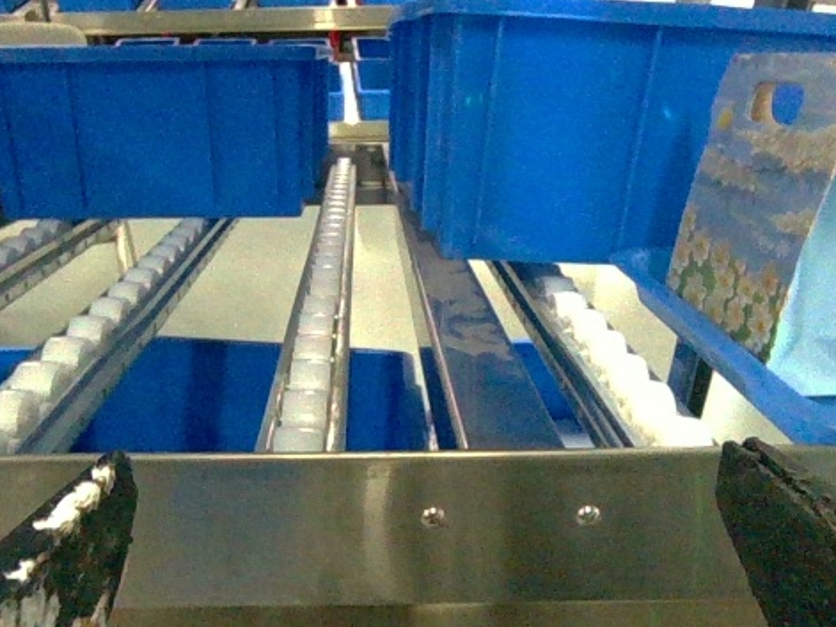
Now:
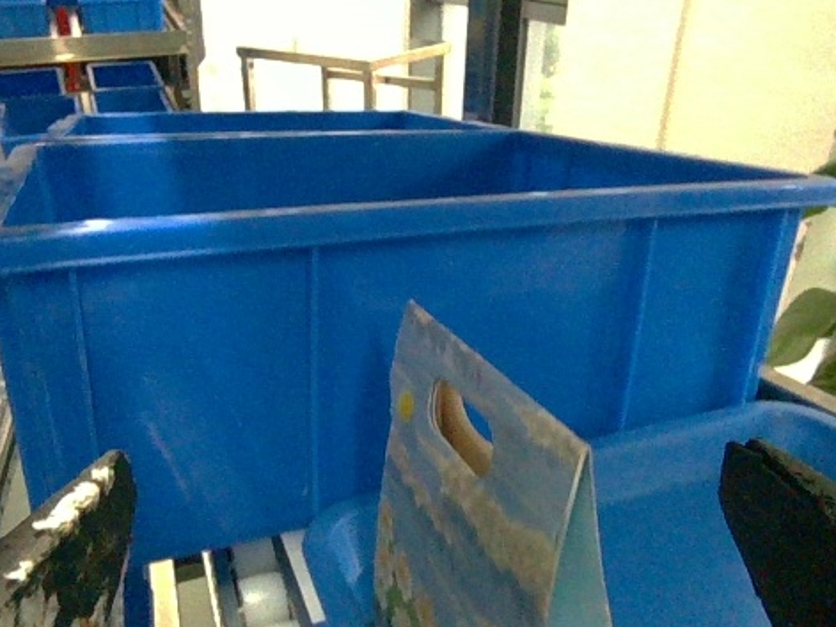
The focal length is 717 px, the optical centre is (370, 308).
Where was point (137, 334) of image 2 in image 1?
[528, 78]
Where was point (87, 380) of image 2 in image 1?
[492, 105]
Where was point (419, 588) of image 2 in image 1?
[717, 243]
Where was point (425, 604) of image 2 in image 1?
[721, 251]
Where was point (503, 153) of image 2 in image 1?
hidden
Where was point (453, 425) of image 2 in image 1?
[765, 115]
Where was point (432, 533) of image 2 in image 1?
[737, 192]
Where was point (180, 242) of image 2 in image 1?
[573, 11]
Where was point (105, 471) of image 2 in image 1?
on the gripper
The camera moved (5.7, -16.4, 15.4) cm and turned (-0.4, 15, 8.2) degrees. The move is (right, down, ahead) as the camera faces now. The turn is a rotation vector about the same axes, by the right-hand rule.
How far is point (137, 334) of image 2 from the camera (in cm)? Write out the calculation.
In image 1: (528, 78)
Lens distortion: small
Without the rotation = (528, 78) rotated by (0.4, -15, -8.2) degrees = (304, 70)
Parallax in y = 70 - 334 = -264 px
Pixels from centre = 70 - 308 = -238 px
Depth = (focal length × move down - pixels from centre × move ahead) / parallax = (717 × (-16.4) - (-238) × 15.4) / (-264) = (-11758.8 - (-3665.2)) / (-264) = -8093.6 / (-264) = 30.7 cm
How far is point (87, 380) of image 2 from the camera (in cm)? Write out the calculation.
In image 1: (492, 105)
Lens distortion: small
Without the rotation = (492, 105) rotated by (0.4, -15, -8.2) degrees = (273, 99)
Parallax in y = 99 - 380 = -281 px
Pixels from centre = 99 - 308 = -209 px
Depth = (focal length × move down - pixels from centre × move ahead) / parallax = (717 × (-16.4) - (-209) × 15.4) / (-281) = (-11758.8 - (-3218.6)) / (-281) = -8540.2 / (-281) = 30.4 cm
